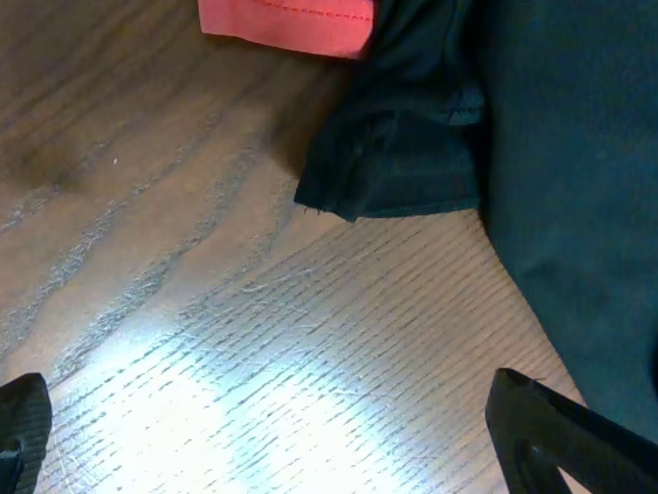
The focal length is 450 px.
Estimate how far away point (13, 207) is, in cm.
14.8
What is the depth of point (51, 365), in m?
0.161
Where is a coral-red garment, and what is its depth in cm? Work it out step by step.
Location: (313, 26)
Edge pixels: (202, 28), (370, 28)
Size in the image = 370 − 202 = 168 px
True size ≈ 5.4 cm
Distance = focal length × true size ÷ size in the image = 450 × 5.4 ÷ 168 = 14.5 cm
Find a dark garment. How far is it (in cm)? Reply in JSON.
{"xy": [592, 151], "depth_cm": 15.7}
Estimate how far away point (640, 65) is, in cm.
14.9
